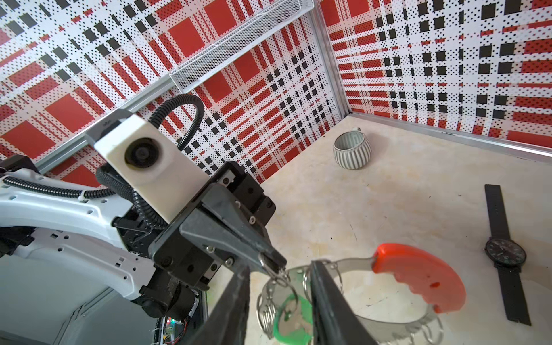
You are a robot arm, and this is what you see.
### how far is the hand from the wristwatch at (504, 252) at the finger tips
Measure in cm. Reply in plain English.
About 39.8 cm.

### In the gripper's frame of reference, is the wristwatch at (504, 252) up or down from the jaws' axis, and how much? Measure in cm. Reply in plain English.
The gripper should go 14.5 cm down.

